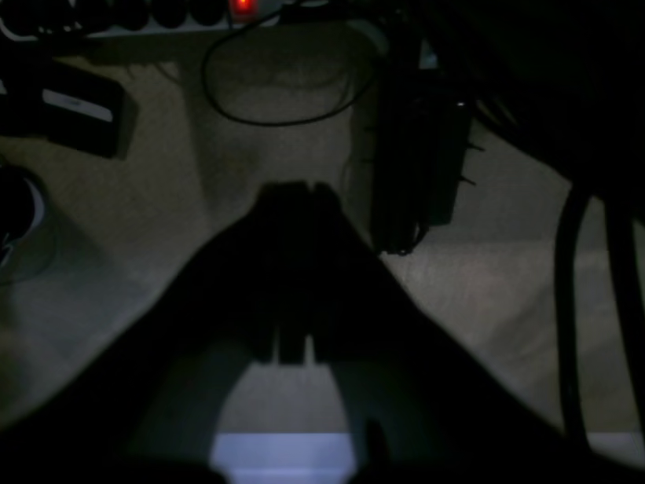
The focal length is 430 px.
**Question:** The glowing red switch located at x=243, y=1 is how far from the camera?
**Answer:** 0.431 m

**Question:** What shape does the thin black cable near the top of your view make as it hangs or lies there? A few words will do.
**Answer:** A curved loop, like a U.

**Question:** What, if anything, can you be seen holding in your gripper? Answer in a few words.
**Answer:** Nothing that can be seen.

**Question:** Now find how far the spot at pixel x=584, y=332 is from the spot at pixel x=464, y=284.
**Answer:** 0.363 m

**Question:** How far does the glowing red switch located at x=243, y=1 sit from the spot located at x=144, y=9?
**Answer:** 0.106 m

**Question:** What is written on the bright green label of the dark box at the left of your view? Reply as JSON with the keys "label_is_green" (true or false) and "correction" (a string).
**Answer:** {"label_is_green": false, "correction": "The label on the dark box is a pale whitish-grey strip, not bright green, and no writing on it can be read."}

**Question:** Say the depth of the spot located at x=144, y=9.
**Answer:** 0.432 m

